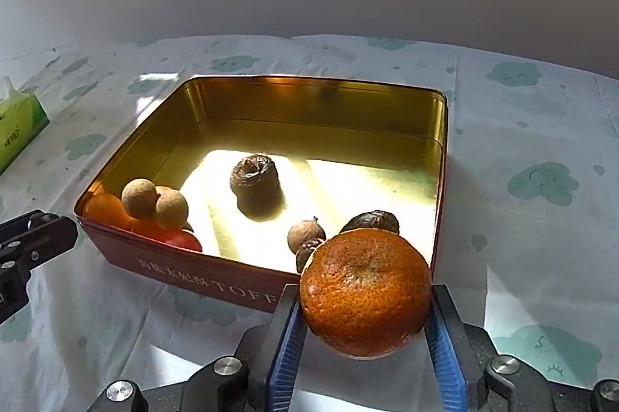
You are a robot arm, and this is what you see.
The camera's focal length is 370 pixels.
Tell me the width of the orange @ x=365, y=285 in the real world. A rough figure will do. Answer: 4 centimeters
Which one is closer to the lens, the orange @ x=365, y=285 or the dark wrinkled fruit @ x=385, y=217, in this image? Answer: The orange
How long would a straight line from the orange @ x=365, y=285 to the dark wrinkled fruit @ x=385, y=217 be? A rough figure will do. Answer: 11 centimeters
